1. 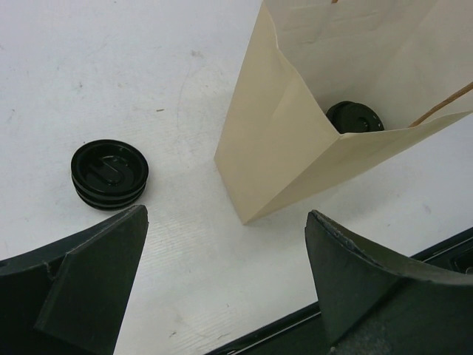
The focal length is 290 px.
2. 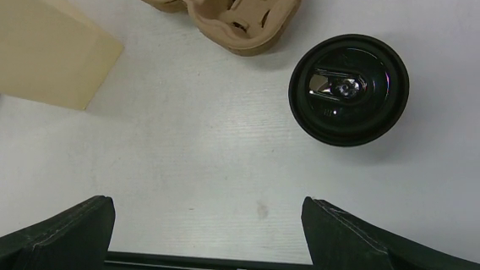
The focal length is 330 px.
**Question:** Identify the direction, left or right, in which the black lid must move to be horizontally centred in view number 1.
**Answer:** Right

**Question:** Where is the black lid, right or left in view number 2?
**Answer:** Right

